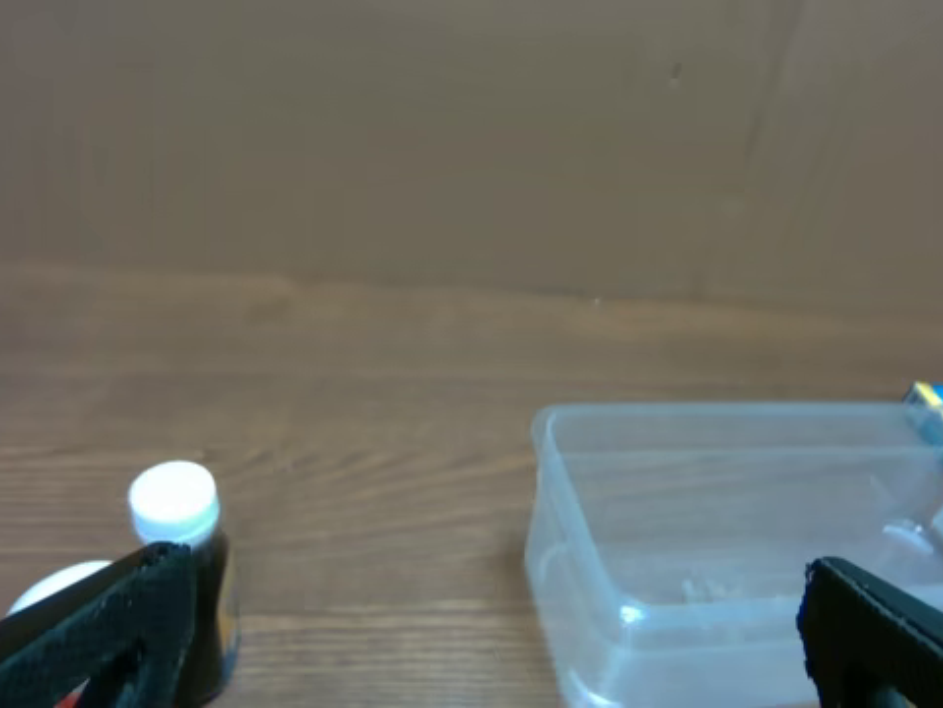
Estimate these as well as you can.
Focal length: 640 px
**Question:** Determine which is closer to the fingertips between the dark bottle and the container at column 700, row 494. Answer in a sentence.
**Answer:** The dark bottle — that one's closer.

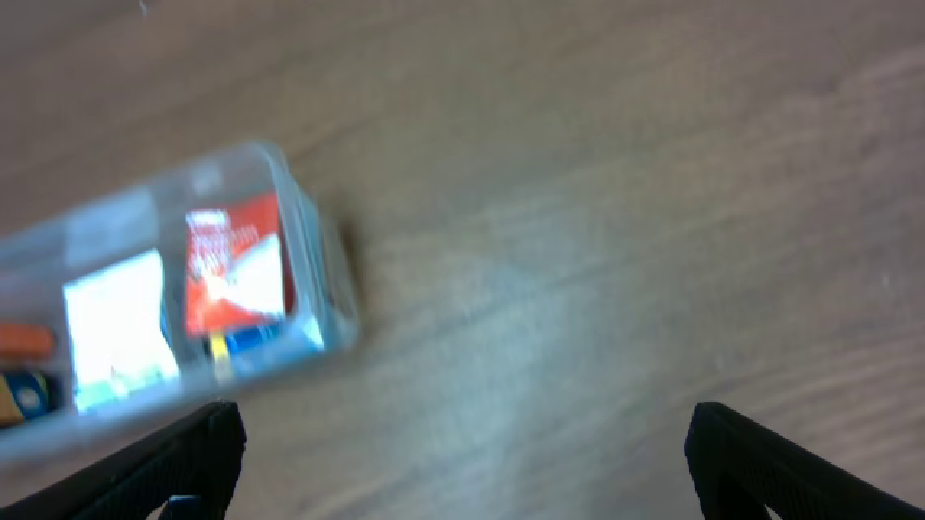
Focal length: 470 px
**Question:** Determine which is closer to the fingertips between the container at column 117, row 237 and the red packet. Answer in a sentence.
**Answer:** The red packet — that one's closer.

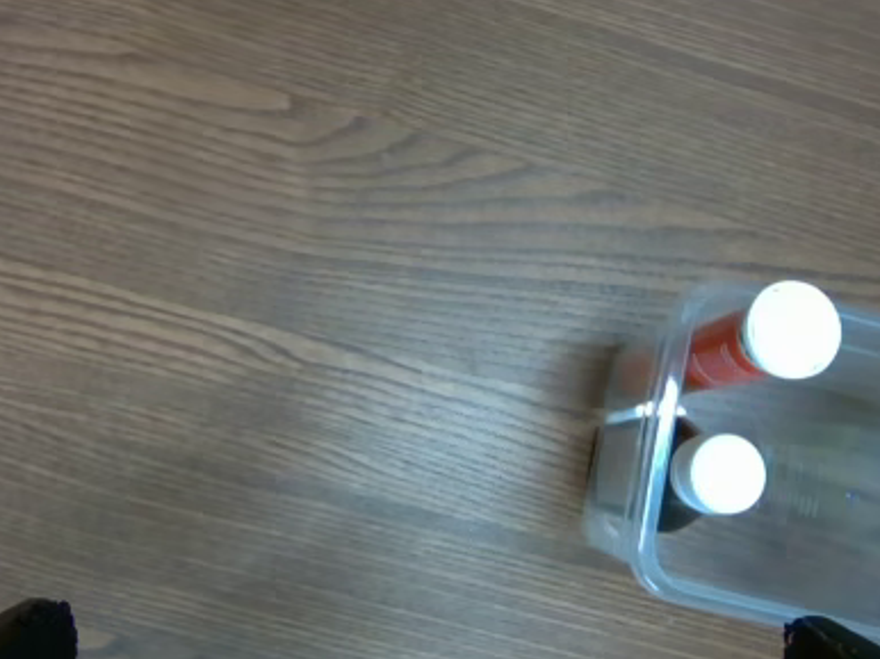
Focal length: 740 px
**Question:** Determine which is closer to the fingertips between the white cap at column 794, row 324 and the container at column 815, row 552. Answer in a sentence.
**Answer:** The white cap — that one's closer.

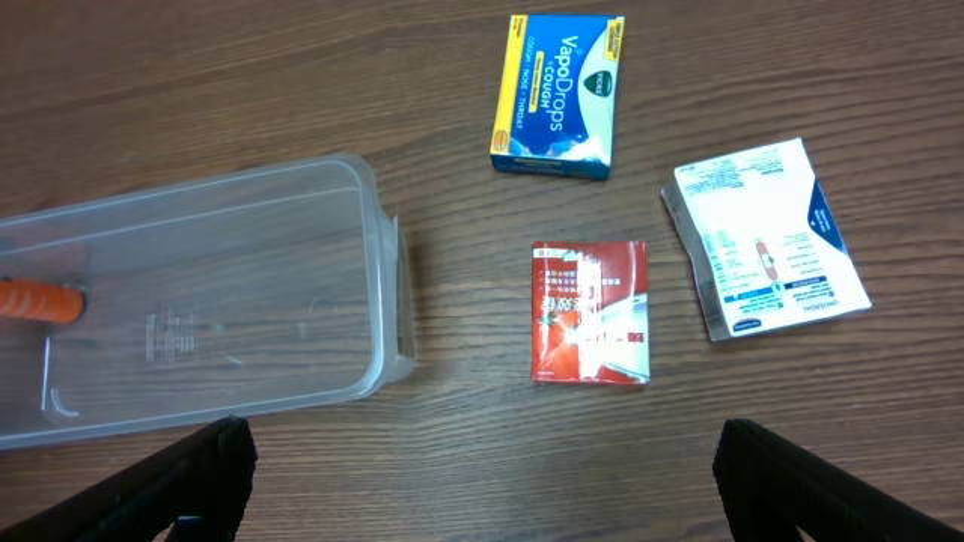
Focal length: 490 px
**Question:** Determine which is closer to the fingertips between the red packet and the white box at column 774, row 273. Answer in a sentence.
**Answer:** The red packet — that one's closer.

